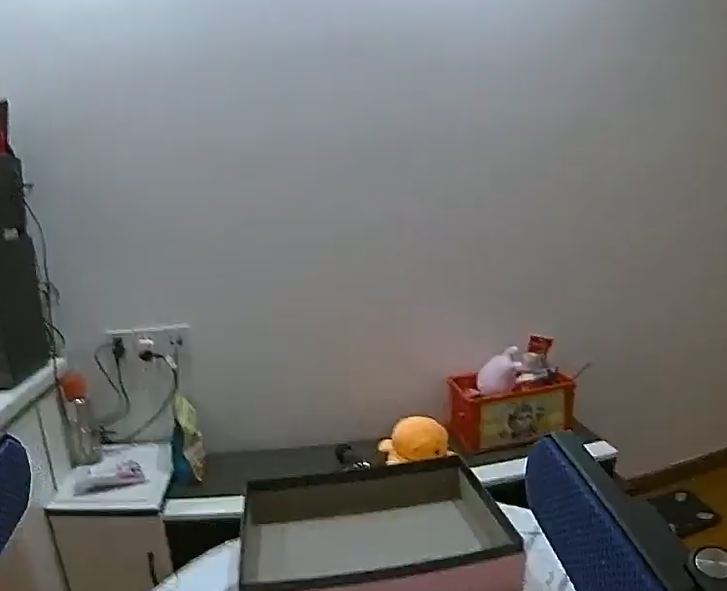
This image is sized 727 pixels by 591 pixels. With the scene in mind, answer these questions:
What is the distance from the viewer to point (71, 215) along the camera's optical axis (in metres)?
1.514

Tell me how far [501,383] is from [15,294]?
1.289 metres

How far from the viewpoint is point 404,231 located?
1.658 m

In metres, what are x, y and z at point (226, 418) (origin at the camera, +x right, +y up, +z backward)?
(-0.384, -0.353, -1.656)

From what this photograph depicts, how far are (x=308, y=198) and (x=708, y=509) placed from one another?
165.2 cm

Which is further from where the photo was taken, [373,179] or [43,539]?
[373,179]

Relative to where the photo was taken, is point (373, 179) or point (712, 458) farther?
point (712, 458)

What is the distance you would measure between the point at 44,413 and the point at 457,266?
3.887 feet

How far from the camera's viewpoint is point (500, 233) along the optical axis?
5.591 ft

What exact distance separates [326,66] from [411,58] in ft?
0.798

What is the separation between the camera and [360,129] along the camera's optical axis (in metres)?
1.603

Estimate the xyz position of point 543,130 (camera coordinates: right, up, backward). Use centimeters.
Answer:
(54.6, 47.6, -168.6)

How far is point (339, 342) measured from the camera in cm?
167.3

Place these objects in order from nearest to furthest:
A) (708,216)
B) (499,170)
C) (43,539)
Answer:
(43,539), (499,170), (708,216)

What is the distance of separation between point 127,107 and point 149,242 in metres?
0.384

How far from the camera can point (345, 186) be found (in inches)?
63.67

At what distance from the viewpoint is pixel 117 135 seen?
150.4 centimetres

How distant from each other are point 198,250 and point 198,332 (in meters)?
0.227

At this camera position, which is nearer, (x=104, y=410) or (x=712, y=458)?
(x=104, y=410)

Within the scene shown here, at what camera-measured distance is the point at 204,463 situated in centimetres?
158.2

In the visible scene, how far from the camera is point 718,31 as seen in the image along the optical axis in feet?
5.731

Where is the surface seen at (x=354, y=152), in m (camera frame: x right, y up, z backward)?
(-0.020, 0.389, -1.608)

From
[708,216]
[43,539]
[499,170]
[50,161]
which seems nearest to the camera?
[43,539]
